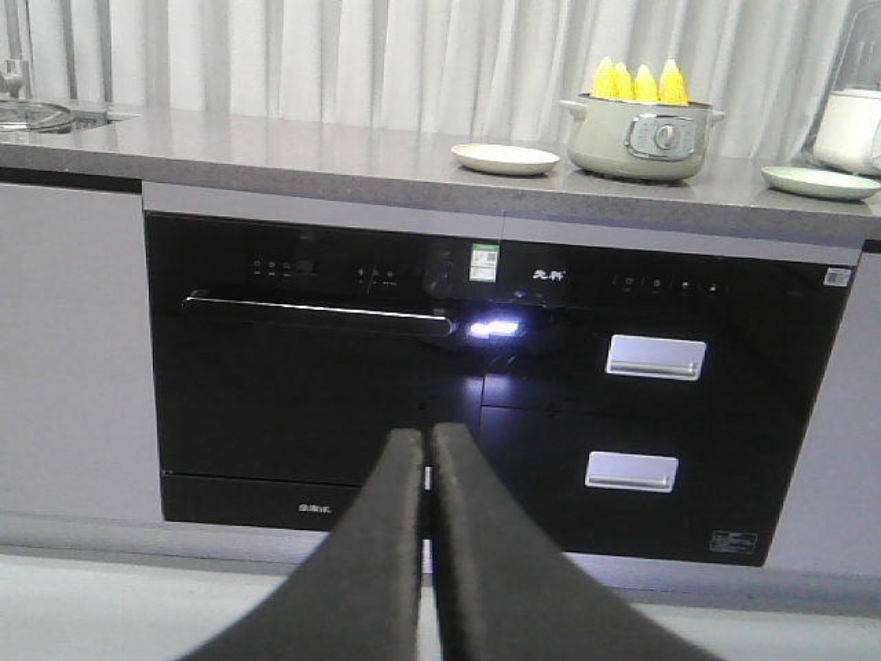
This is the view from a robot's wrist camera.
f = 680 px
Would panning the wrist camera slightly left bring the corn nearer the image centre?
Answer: no
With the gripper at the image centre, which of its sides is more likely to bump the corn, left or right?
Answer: right
